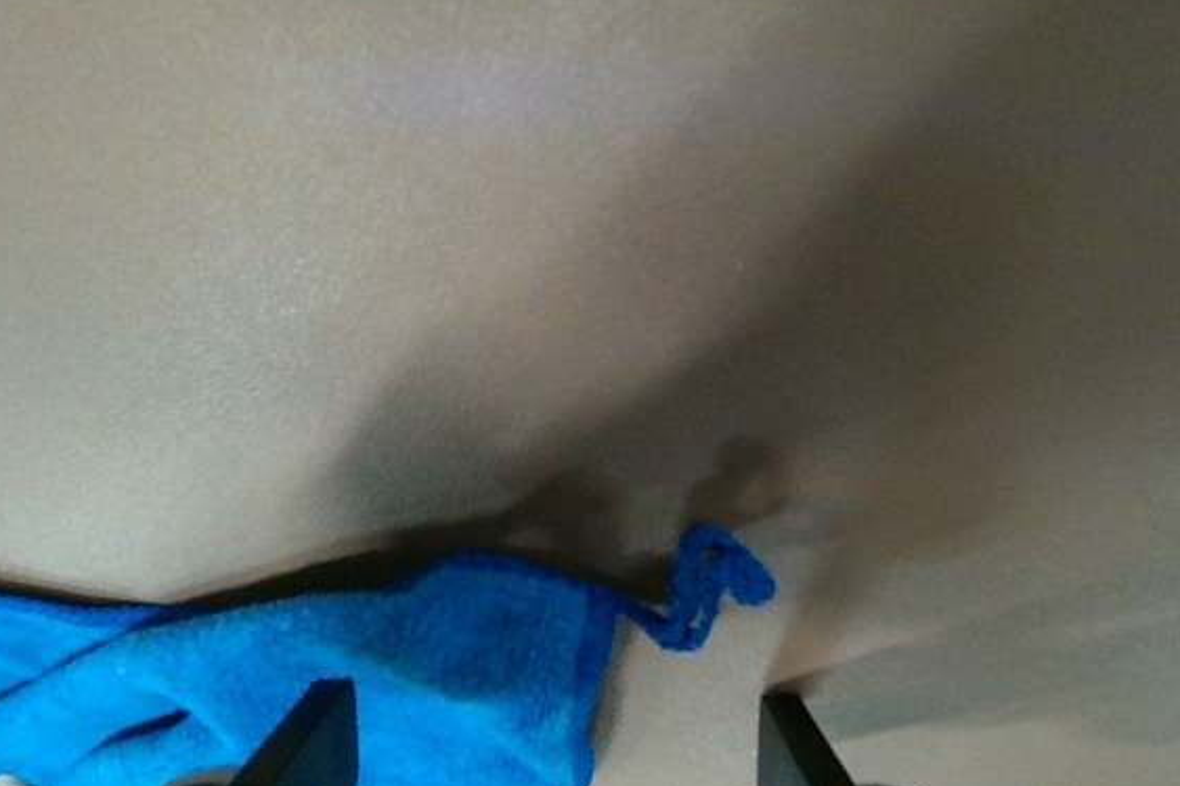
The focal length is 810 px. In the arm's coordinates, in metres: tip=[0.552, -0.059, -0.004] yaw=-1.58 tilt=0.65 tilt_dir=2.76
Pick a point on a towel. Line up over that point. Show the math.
Towel: at (474, 659)
Spot straight below the gripper: (563, 711)
Gap right in the image ~ -0.011 m
Gap up in the image ~ 0.029 m
Image right, in the arm's axes = (cos(yaw), sin(yaw)) = (cos(-1.58), sin(-1.58)) = (-0.009, -1.000)
Image up, in the arm's axes = (-sin(yaw), cos(yaw)) = (1.000, -0.009)
Move = gap right * image right + gap up * image up = -0.011 * (-0.009, -1.000) + 0.029 * (1.000, -0.009) = (0.029, 0.011) m
New position = tip + move = (0.552, -0.059) + (0.029, 0.011) = (0.581, -0.048) m
Length of the move = sqrt(0.029**2 + 0.011**2) = 0.031 m
Already lined up (within 0.02 m)? 0.031 >= 0.02, so no
